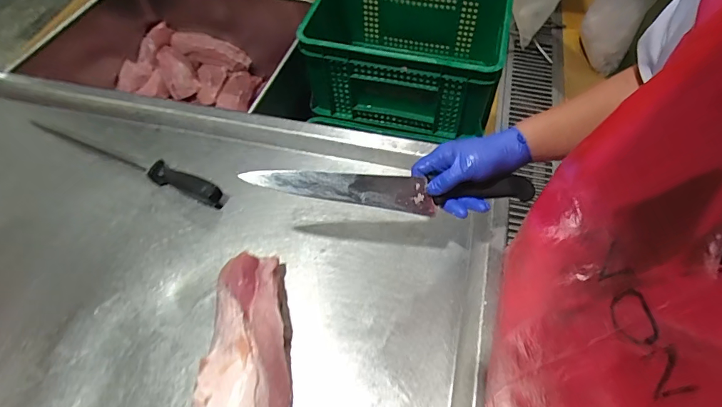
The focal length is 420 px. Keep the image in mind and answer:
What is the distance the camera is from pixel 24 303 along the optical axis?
62.3cm

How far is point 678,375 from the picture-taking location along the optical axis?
0.645 feet

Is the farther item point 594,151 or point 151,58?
point 151,58

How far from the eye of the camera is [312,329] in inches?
22.76

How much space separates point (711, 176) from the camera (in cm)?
20.1

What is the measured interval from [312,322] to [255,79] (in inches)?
43.88

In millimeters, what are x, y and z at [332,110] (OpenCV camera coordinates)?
(-80, -274, 1236)

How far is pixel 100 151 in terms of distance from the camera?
2.397 feet

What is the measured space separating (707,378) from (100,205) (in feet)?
2.506

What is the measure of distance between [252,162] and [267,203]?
0.291 ft

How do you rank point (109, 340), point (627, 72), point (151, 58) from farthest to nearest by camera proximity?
point (151, 58)
point (109, 340)
point (627, 72)

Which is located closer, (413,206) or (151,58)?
(413,206)

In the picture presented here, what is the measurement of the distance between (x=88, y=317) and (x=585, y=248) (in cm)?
62.7

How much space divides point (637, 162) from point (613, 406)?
144 mm

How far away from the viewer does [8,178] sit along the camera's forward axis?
0.744 meters

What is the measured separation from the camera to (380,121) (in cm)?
120.0

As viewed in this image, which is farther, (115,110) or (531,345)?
(115,110)

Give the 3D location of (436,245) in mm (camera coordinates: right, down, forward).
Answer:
(114, 63, 626)

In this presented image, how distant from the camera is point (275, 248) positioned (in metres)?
0.646

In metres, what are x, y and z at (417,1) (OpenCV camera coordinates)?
(0.169, -0.605, 1.230)

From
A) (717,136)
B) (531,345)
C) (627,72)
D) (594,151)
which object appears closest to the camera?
(717,136)

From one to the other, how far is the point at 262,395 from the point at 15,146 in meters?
0.621

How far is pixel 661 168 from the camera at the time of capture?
230mm
